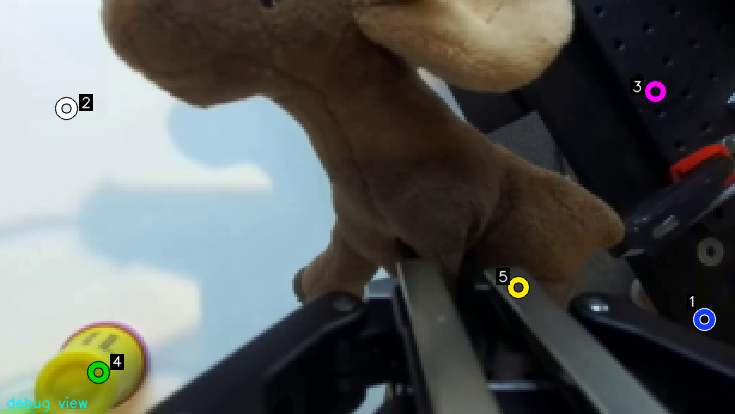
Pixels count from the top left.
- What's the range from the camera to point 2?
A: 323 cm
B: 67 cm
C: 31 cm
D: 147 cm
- C
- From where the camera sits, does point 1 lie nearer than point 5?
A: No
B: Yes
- A
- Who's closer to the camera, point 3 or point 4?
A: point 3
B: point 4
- B
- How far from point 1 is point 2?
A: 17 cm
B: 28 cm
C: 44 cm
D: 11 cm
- C
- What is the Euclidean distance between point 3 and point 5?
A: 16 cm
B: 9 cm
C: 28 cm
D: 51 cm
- C
